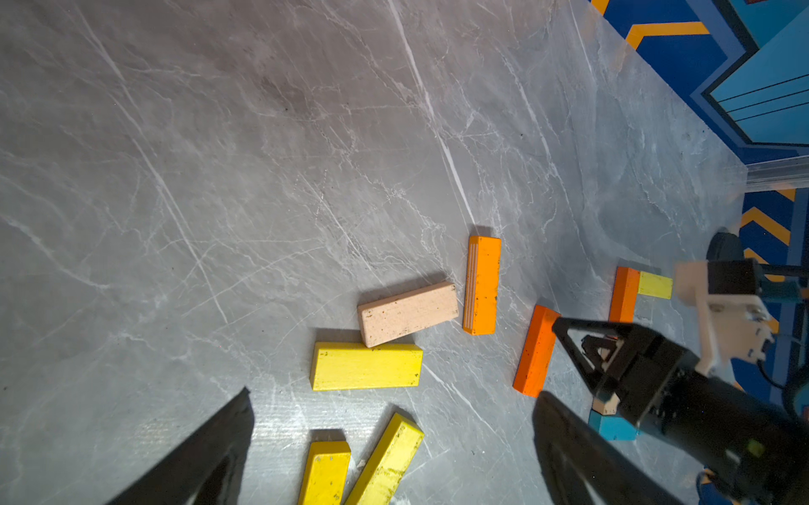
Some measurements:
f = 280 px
Fingertips to the orange block located at column 537, row 351, what's the distance, in mm?
Approx. 261 millimeters.

